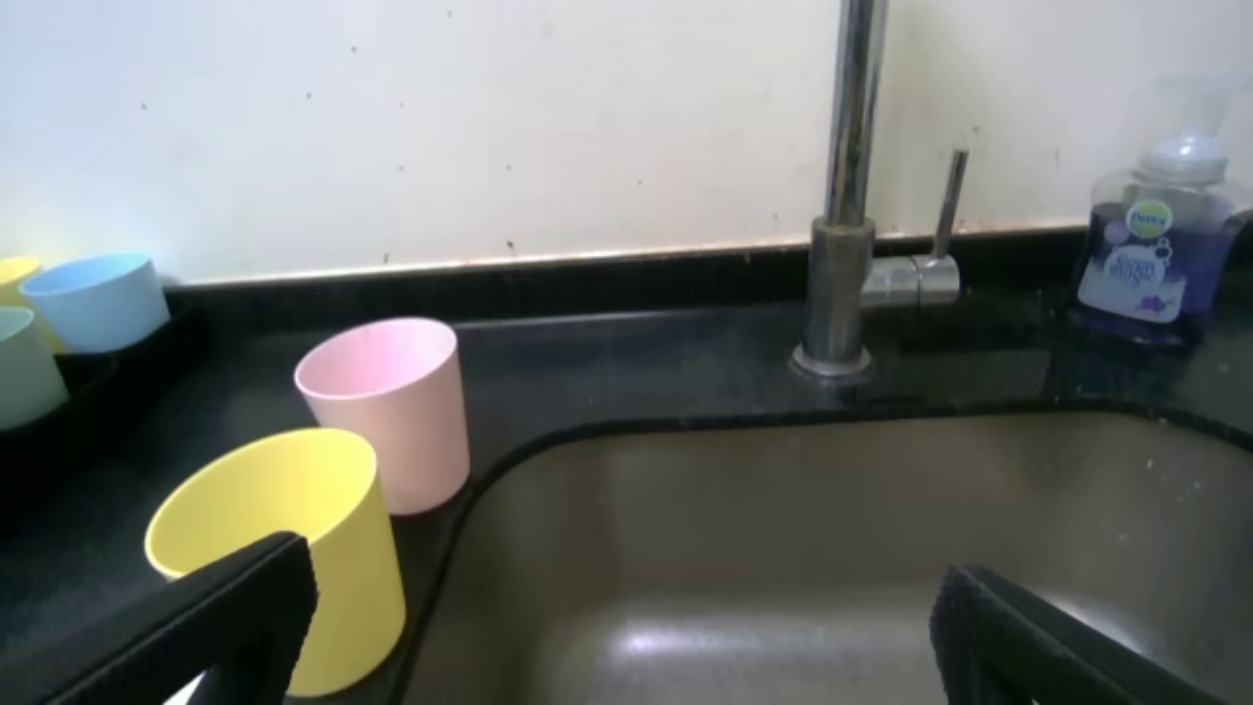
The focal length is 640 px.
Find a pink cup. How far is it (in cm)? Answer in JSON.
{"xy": [388, 408], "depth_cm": 29.4}
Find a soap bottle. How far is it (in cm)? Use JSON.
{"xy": [1156, 234], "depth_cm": 40.3}
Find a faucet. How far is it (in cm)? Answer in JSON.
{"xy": [848, 196], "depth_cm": 37.0}
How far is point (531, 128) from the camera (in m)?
0.447
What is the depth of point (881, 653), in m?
0.435
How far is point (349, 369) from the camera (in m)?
0.331
